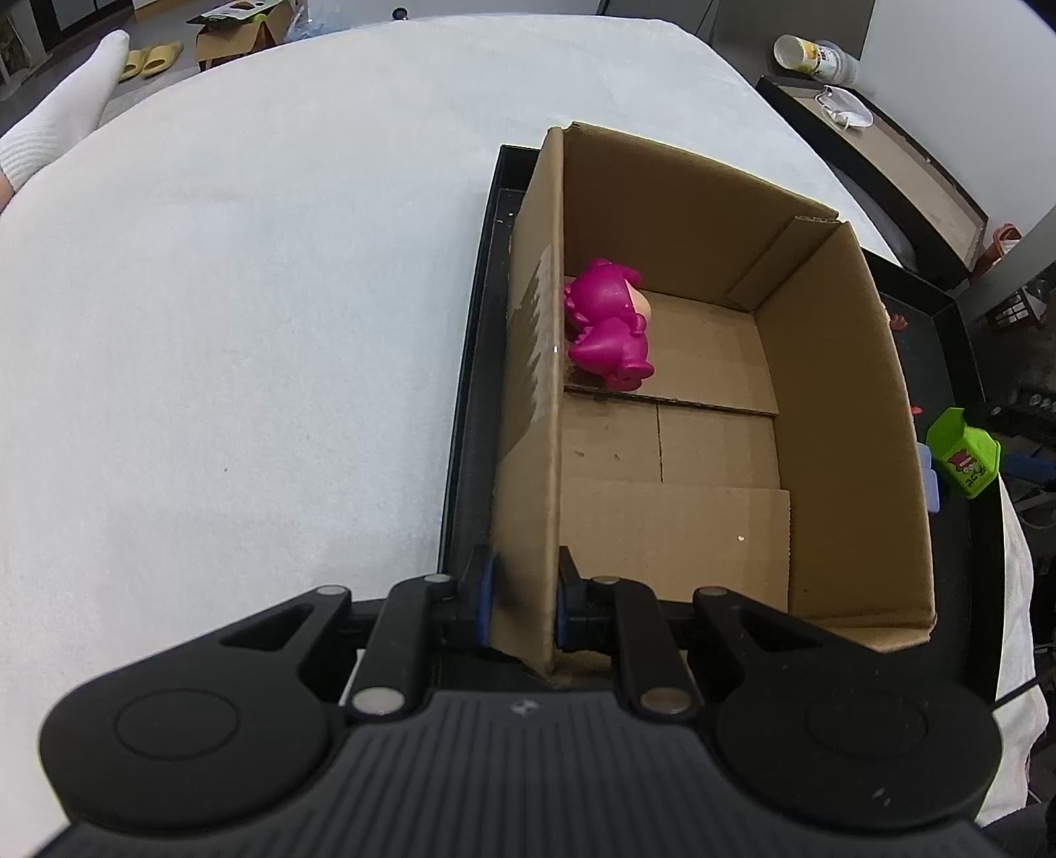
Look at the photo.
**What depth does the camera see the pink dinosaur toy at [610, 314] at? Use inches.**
8.6 inches

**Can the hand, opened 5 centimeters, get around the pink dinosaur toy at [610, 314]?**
Yes

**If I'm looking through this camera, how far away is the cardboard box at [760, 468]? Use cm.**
24.3 centimeters

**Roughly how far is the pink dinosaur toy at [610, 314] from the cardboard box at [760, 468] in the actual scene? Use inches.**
4.6 inches

